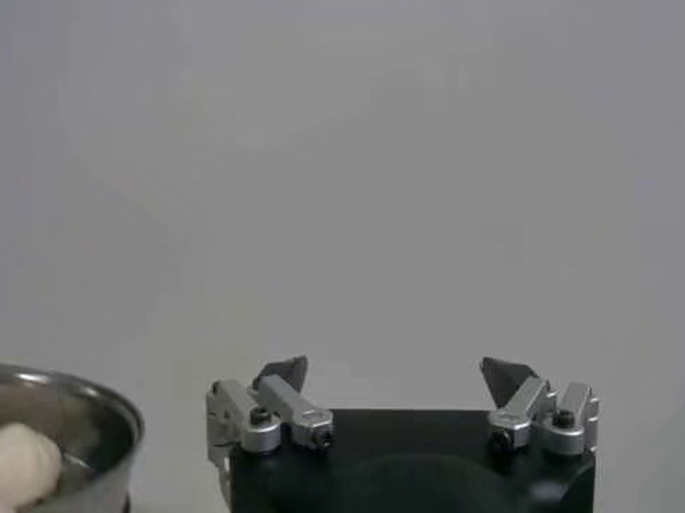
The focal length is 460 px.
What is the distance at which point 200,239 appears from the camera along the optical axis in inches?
24.84

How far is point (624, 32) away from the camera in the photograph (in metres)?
0.47

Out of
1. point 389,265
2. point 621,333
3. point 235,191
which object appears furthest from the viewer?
point 235,191

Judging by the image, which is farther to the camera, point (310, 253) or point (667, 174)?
point (310, 253)

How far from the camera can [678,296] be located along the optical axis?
1.396 ft

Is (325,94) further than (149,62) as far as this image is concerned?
No

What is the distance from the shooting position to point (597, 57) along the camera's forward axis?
1.542 feet

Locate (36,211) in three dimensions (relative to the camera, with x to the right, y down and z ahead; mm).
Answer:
(-445, -66, 704)

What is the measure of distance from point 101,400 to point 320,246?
10.67 inches

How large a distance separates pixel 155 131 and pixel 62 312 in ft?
0.98

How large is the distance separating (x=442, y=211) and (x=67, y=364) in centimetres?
58.0

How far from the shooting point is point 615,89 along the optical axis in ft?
1.52

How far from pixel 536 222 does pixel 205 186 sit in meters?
0.42

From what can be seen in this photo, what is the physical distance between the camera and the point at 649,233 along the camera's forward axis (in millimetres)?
439

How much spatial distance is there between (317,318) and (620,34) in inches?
17.89

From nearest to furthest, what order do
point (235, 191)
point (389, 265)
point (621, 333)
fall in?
point (621, 333) < point (389, 265) < point (235, 191)

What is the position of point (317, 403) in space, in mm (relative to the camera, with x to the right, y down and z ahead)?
(-29, 175, 550)

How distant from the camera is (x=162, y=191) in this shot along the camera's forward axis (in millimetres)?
654

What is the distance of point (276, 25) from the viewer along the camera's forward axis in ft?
1.95

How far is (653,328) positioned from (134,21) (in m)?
0.74

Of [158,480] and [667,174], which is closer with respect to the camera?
[667,174]

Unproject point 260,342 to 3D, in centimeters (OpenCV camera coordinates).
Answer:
(-10.2, 10.8, 58.7)

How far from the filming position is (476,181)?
0.49 meters
